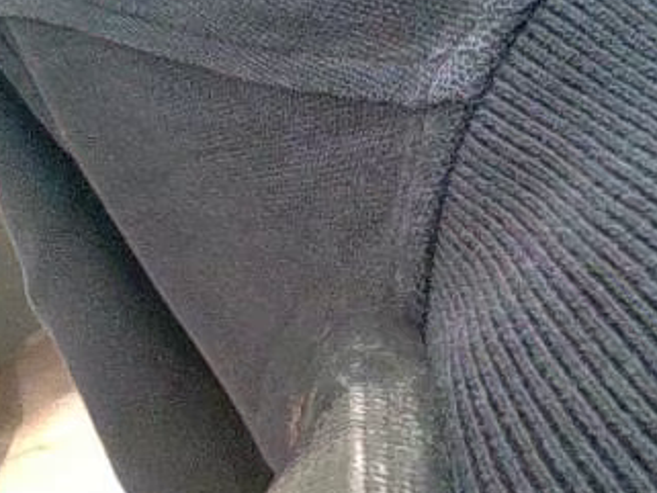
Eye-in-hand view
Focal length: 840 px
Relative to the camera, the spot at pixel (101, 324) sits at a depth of 0.143m.
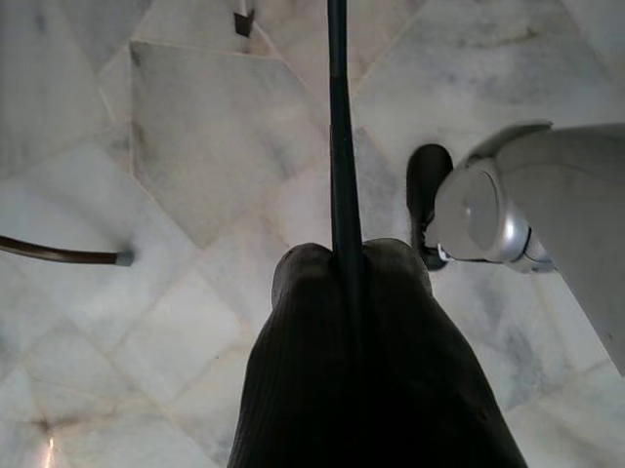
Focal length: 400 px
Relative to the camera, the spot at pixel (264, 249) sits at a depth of 0.670m.
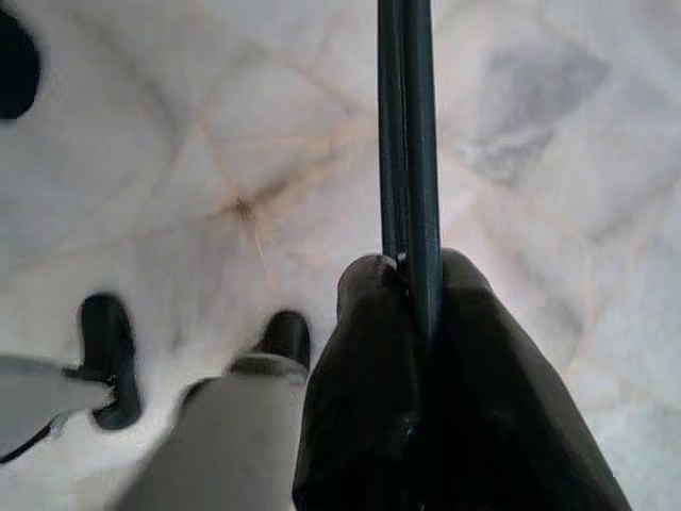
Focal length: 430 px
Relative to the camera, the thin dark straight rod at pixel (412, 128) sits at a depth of 0.072m.
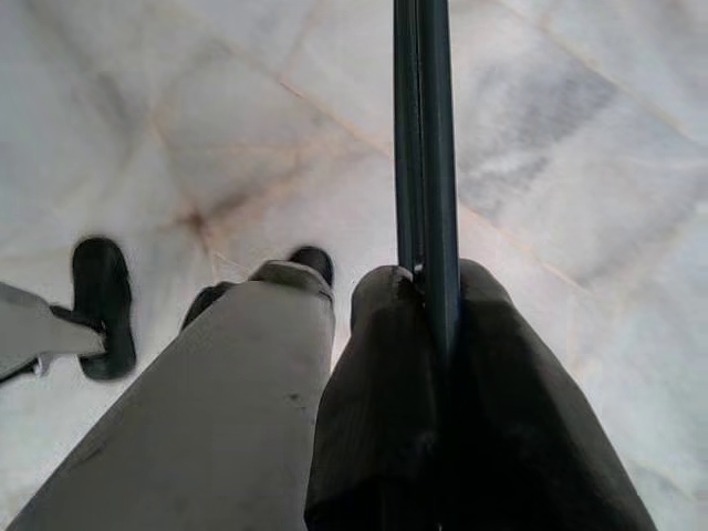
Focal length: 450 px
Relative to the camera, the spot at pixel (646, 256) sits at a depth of 0.614m.
